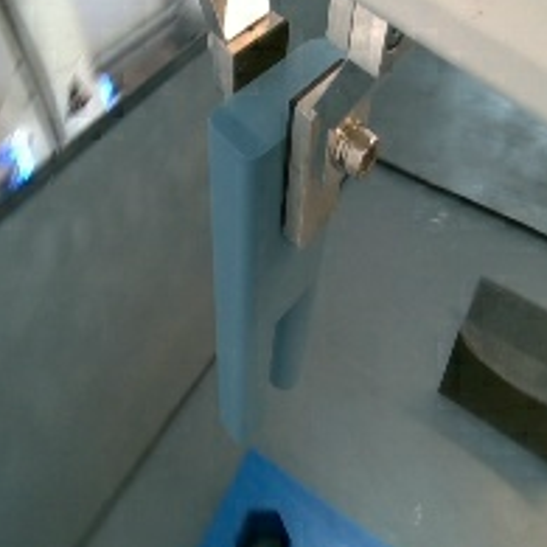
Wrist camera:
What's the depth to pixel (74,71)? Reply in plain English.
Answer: Pixel (74,71) has a depth from the camera of 569 mm.
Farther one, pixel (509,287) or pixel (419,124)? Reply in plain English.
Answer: In this photo, of pixel (509,287) and pixel (419,124), the more distant one is pixel (419,124).
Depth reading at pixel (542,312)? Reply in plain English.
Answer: From the viewpoint of this photo, pixel (542,312) is 460 mm away.
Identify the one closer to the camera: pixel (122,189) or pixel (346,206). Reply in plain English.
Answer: Measured from the camera, the closer of pixel (122,189) and pixel (346,206) is pixel (122,189).
